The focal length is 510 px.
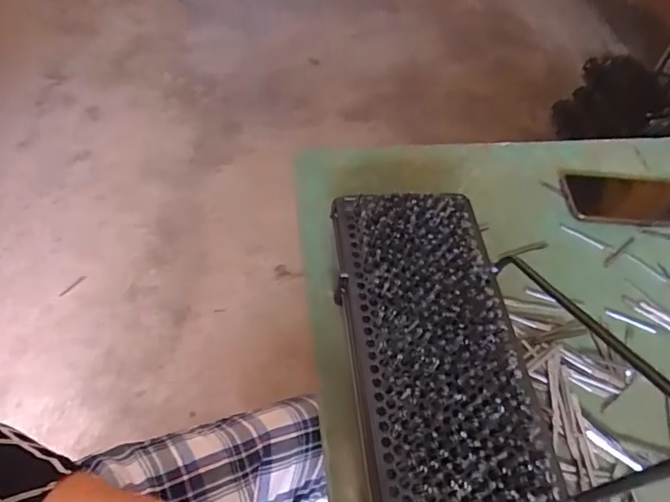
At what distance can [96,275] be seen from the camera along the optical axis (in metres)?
1.253

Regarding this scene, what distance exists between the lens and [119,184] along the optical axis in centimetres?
144.9

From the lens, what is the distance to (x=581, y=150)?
71.1 cm

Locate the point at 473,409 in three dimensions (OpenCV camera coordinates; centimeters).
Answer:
(10.9, 12.5, 40.0)

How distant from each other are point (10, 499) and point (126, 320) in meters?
0.910

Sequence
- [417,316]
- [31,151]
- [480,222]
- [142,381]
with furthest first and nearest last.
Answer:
[31,151] → [142,381] → [480,222] → [417,316]

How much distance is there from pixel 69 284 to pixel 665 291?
3.912ft

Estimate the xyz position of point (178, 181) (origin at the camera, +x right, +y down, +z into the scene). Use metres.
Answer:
(-0.458, -0.203, 1.473)

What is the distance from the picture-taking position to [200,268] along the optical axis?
131.4cm

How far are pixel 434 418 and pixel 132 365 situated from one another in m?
0.886

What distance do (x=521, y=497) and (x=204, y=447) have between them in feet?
1.006

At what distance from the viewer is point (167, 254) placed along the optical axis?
129.8cm

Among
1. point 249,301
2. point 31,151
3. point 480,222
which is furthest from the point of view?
point 31,151

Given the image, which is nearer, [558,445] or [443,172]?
[558,445]

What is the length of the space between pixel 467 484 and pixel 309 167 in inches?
15.16

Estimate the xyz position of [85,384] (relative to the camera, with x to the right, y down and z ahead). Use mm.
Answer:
(-555, 296, 1117)

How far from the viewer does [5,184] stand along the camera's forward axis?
146.3 centimetres

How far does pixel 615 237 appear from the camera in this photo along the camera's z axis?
0.624m

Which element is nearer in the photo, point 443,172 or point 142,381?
point 443,172

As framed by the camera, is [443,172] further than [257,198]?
No

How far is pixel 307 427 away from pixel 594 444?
284mm

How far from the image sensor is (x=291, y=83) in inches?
60.91

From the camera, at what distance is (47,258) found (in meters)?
1.258
